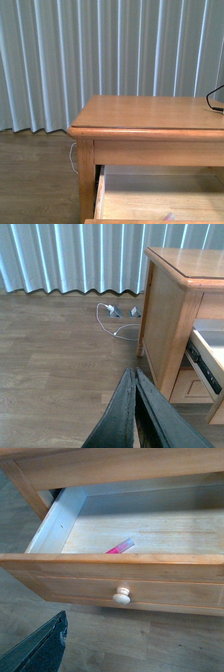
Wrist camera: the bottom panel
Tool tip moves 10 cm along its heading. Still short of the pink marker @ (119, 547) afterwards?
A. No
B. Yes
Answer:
B. Yes
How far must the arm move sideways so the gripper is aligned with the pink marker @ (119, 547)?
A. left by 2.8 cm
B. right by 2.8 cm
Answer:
A. left by 2.8 cm
